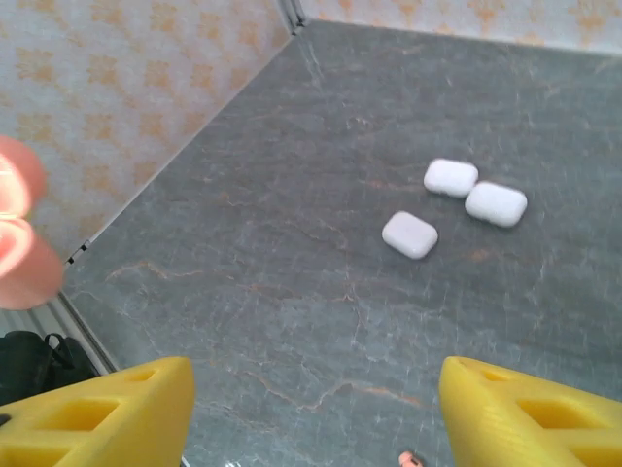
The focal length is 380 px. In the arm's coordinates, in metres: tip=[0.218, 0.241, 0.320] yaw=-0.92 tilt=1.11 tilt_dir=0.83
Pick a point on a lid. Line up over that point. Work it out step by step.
Lid: at (22, 174)
Spot straight below the gripper: (433, 463)
Error right in the picture ≈ -0.061 m
Error up in the picture ≈ 0.042 m
Picture right, in the arm's axes = (cos(yaw), sin(yaw)) = (cos(-0.92), sin(-0.92)) = (0.606, -0.796)
Picture up, in the arm's axes = (-sin(yaw), cos(yaw)) = (0.796, 0.606)
Move = error right × picture right + error up × picture up = -0.061 × (0.606, -0.796) + 0.042 × (0.796, 0.606) = (-0.004, 0.074) m
Target = tip + move = (0.218, 0.241) + (-0.004, 0.074) = (0.214, 0.315) m
Distance to move = √((-0.004)² + 0.074²) = 0.074 m
Already lined up (within 0.02 m)? 0.074 ≥ 0.02, so no
